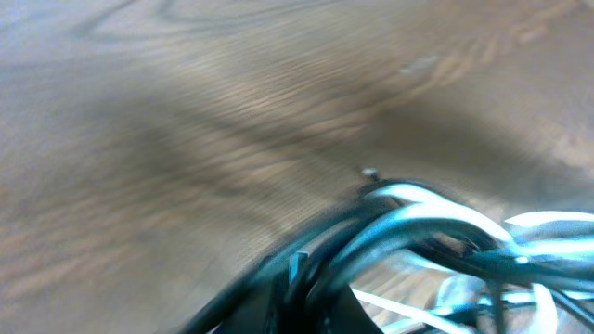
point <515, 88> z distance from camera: 475 mm.
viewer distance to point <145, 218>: 283 mm.
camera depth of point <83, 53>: 329 mm.
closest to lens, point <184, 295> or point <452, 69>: Point <184, 295>.
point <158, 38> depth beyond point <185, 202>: 61 mm.
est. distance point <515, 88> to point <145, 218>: 554 mm.
